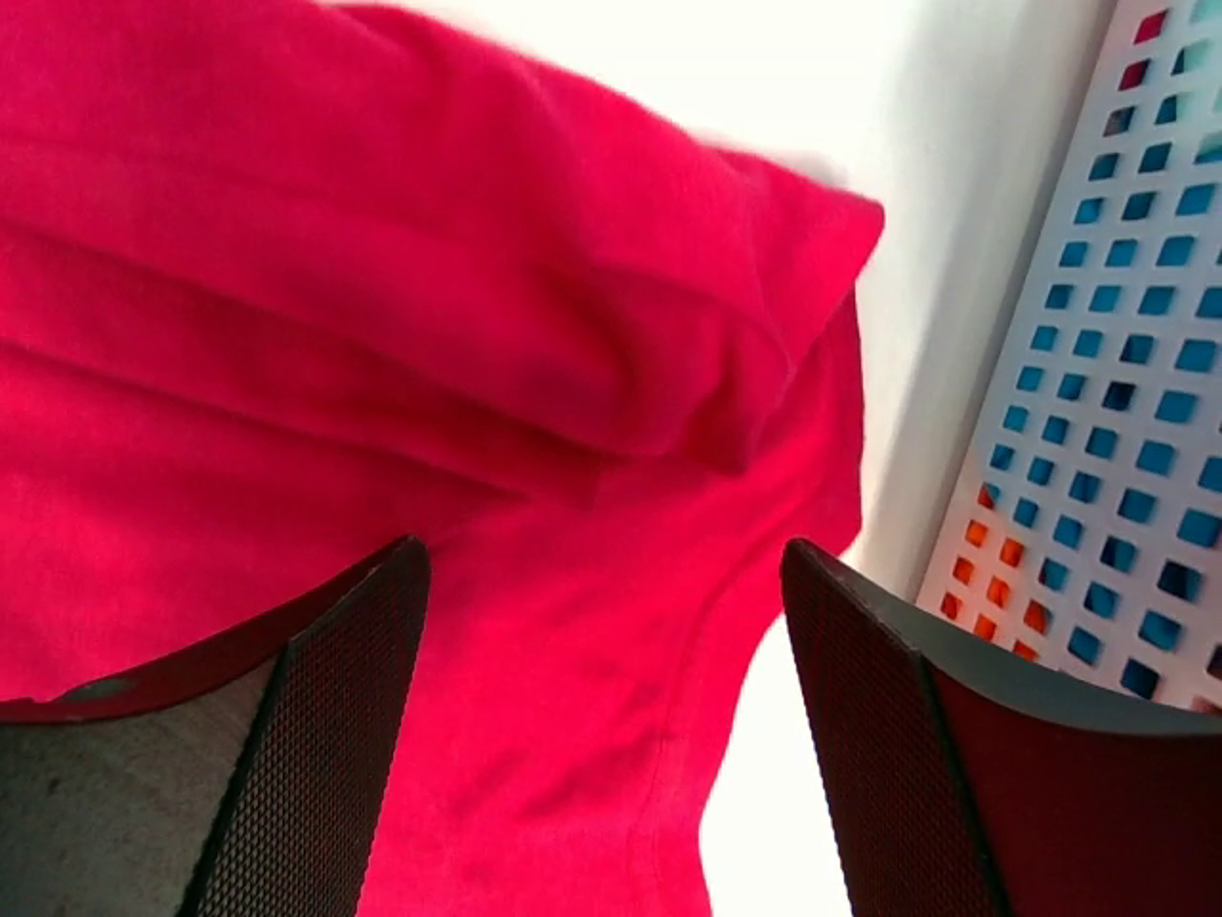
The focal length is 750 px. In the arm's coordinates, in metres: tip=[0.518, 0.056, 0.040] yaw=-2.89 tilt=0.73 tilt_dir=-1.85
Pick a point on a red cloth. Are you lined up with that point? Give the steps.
Red cloth: at (358, 277)
Spot straight below the gripper: (570, 522)
Error right in the image ≈ -0.041 m
Error up in the image ≈ 0.053 m
Image right, in the arm's axes = (cos(yaw), sin(yaw)) = (cos(-2.89), sin(-2.89)) = (-0.969, -0.249)
Image up, in the arm's axes = (-sin(yaw), cos(yaw)) = (0.249, -0.969)
Move = error right × image right + error up × image up = -0.041 × (-0.969, -0.249) + 0.053 × (0.249, -0.969) = (0.053, -0.041) m
New position = tip + move = (0.518, 0.056) + (0.053, -0.041) = (0.571, 0.015) m
Distance to move = √(0.053² + (-0.041)²) = 0.067 m
Lined up (within 0.02 m)? 0.067 ≥ 0.02, so no
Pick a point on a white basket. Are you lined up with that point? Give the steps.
White basket: at (1075, 554)
Spot straight below the gripper: (570, 522)
Error right in the image ≈ 0.100 m
Error up in the image ≈ -0.005 m
Image right, in the arm's axes = (cos(yaw), sin(yaw)) = (cos(-2.89), sin(-2.89)) = (-0.969, -0.249)
Image up, in the arm's axes = (-sin(yaw), cos(yaw)) = (0.249, -0.969)
Move = error right × image right + error up × image up = 0.100 × (-0.969, -0.249) + (-0.005) × (0.249, -0.969) = (-0.098, -0.020) m
New position = tip + move = (0.518, 0.056) + (-0.098, -0.020) = (0.420, 0.036) m
Distance to move = √((-0.098)² + (-0.020)²) = 0.100 m
Lined up (within 0.02 m)? 0.100 ≥ 0.02, so no
